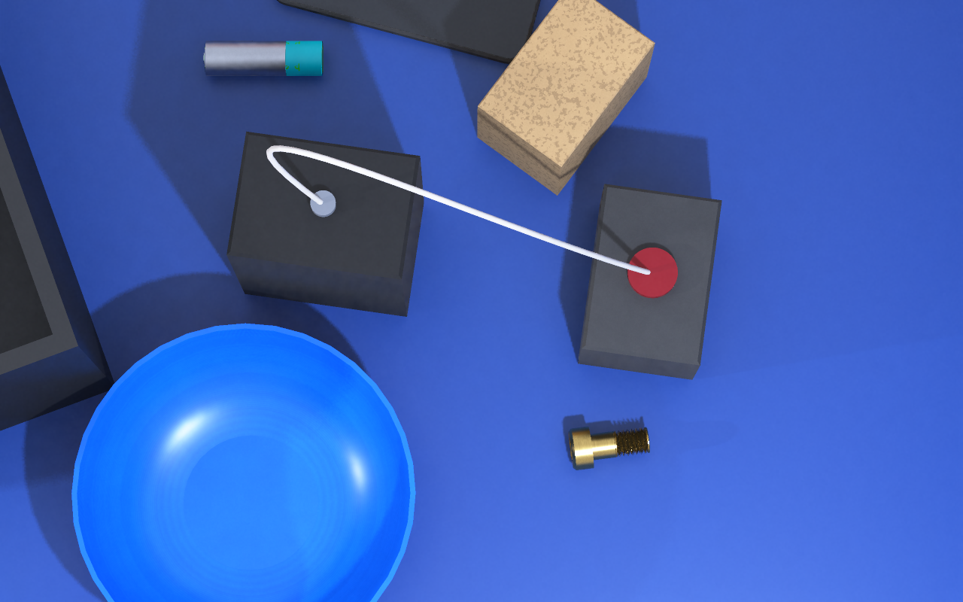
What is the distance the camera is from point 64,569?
172.2 cm

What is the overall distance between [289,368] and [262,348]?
0.068 feet

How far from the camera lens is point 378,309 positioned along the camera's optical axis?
173.2cm

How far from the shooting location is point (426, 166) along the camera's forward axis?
1.761m

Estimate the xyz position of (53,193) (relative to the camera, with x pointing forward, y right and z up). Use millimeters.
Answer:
(1758, -256, 64)

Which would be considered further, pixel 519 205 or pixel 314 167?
pixel 519 205

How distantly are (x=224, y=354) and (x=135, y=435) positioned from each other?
7.1 cm

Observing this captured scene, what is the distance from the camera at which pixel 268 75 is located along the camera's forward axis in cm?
175.9

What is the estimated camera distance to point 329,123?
1.765 meters

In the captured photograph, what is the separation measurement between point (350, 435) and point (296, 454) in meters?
0.035

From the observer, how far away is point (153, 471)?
1.722 meters

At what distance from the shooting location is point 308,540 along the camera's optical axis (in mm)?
1721

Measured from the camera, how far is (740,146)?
5.786 ft

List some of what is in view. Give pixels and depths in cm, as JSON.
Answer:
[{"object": "bolt", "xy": [604, 445], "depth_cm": 171.4}, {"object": "box", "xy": [563, 90], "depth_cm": 168.2}]

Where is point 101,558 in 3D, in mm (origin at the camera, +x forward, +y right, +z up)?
(1683, -217, -147)

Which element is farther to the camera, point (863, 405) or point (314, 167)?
point (863, 405)

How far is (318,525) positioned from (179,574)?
0.086 meters
